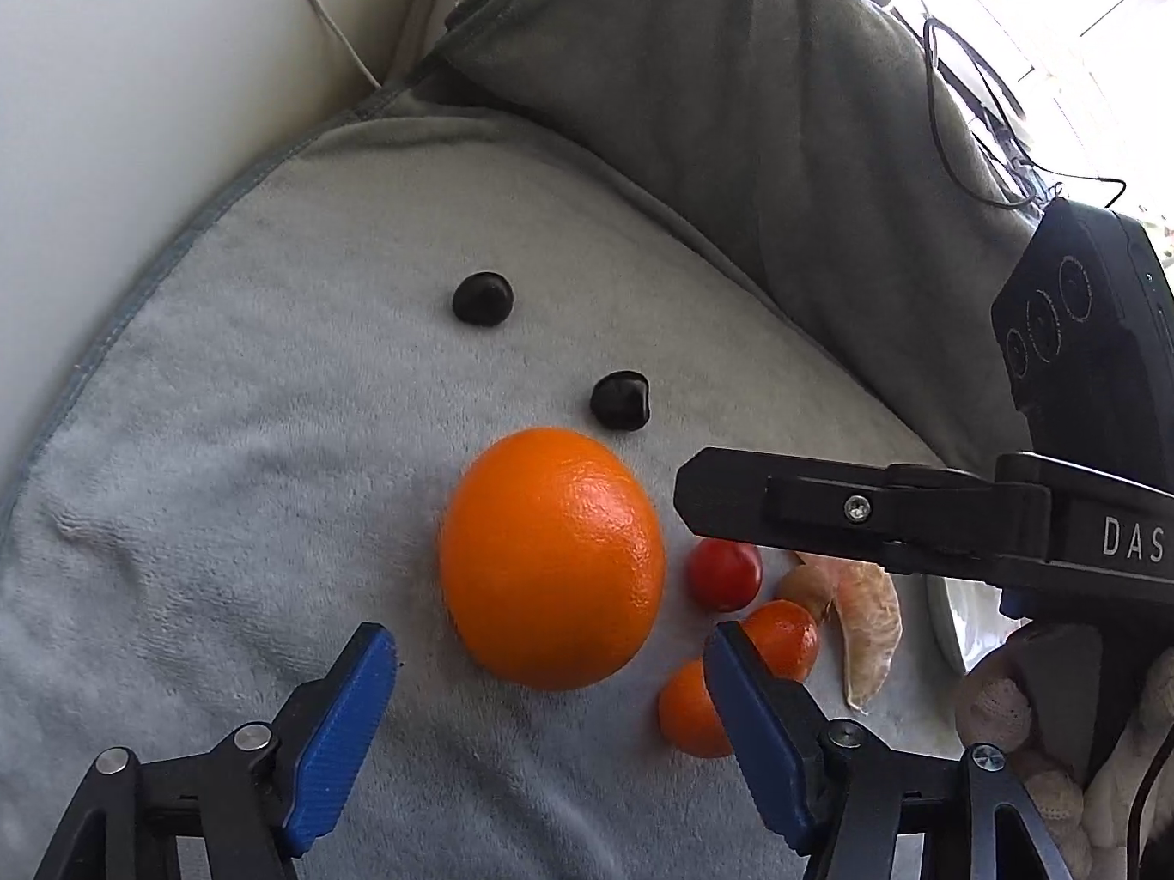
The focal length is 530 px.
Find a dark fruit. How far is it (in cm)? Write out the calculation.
Position in the image: (622, 394)
Opposite edges: (620, 371), (620, 430)
Size in the image = 430 - 371 = 59 px
Physical size ≈ 2.3 cm
Depth = focal length × physical size / size in the image = 530 × 2.3 / 59 = 20.7 cm
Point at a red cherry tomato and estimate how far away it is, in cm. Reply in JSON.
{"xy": [722, 573], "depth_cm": 18.5}
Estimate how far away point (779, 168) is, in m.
0.25
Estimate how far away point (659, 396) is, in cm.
24.9
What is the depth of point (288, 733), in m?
0.07
